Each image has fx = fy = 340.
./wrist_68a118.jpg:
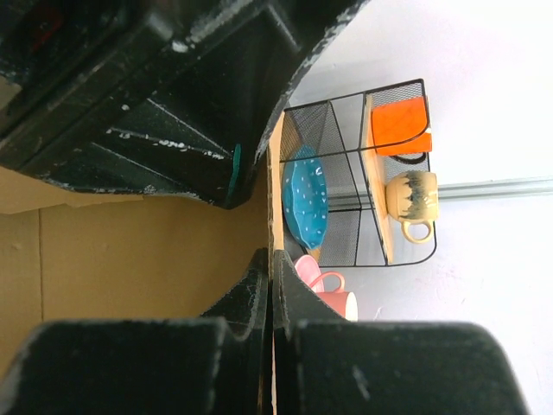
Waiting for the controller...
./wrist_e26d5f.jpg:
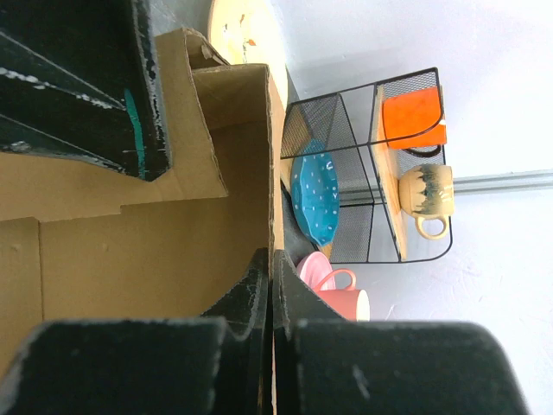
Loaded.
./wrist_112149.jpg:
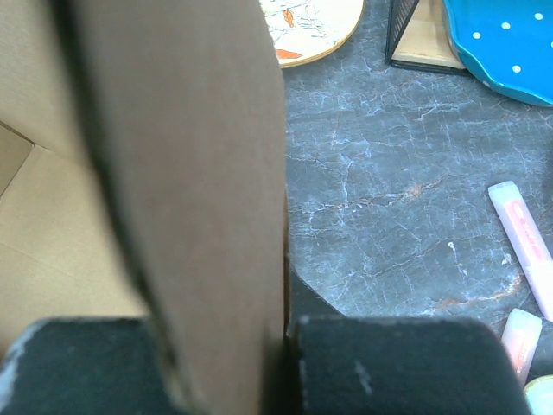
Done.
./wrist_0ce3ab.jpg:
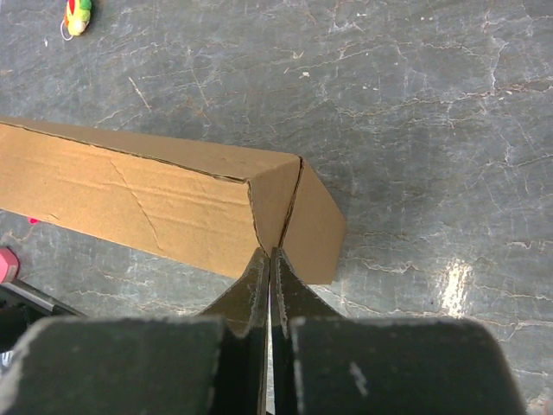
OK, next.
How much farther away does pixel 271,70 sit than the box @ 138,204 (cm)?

18.1

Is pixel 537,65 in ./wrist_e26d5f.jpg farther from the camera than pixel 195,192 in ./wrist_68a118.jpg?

yes

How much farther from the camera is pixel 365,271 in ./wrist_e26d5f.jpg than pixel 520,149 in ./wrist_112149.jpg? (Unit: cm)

41.0

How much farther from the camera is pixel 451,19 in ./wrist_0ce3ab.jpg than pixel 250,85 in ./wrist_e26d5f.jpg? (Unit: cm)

15.6

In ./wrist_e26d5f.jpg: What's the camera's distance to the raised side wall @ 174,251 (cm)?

18.6

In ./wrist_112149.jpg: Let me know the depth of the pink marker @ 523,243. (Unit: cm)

27.7

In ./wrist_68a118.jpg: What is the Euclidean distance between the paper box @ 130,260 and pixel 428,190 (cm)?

53.4

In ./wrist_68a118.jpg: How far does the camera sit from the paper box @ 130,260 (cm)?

20.3

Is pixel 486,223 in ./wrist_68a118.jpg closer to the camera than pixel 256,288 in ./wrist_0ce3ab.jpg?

no

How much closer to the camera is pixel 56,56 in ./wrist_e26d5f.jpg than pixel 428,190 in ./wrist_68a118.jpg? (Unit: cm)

51.7

